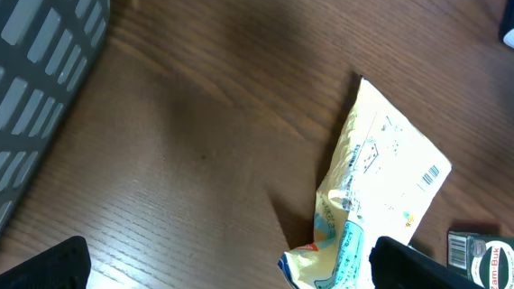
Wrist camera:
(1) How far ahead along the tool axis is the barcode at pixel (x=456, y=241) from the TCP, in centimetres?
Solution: About 15.8 centimeters.
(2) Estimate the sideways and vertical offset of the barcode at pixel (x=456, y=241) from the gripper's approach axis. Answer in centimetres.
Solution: 23.8 centimeters right and 14.5 centimeters down.
